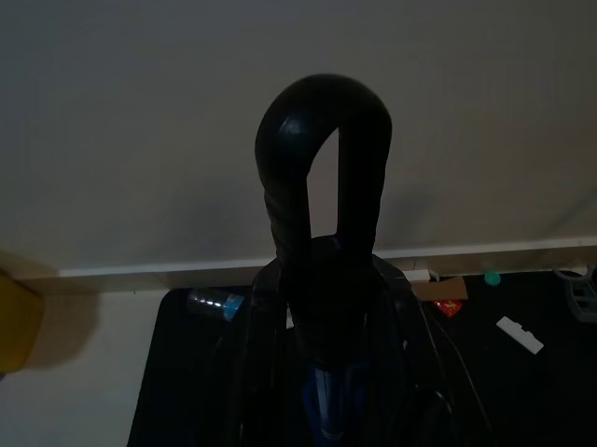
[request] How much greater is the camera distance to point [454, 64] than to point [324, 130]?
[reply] 34.8cm, approximately.
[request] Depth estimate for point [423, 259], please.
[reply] Estimated at 71.5cm.
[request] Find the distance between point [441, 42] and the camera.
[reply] That's 39.4cm.
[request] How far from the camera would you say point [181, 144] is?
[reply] Depth: 50.0cm.
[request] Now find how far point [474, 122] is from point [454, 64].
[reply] That's roughly 9.2cm.
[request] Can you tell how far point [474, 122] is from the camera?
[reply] Depth: 47.5cm.
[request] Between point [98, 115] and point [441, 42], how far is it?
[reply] My estimate is 40.5cm.
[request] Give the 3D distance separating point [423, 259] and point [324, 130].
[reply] I get 69.1cm.
